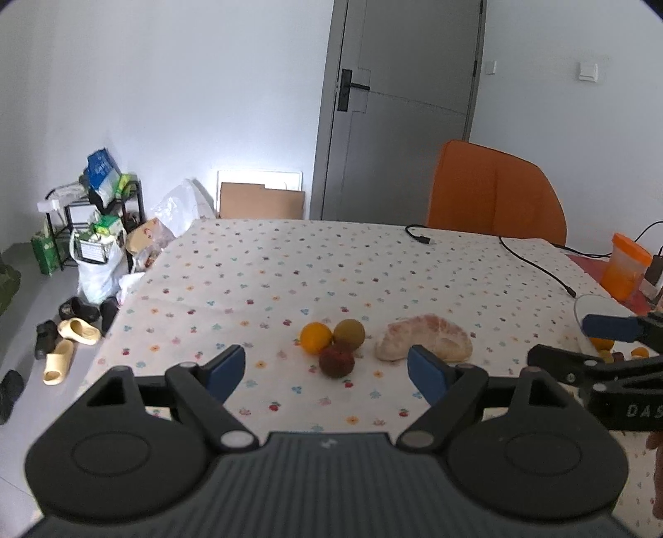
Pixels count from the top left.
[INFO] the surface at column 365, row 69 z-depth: 1.32 metres
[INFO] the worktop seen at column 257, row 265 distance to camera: 0.34 metres
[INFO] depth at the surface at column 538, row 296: 0.35 metres
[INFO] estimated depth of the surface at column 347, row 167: 1.60 metres
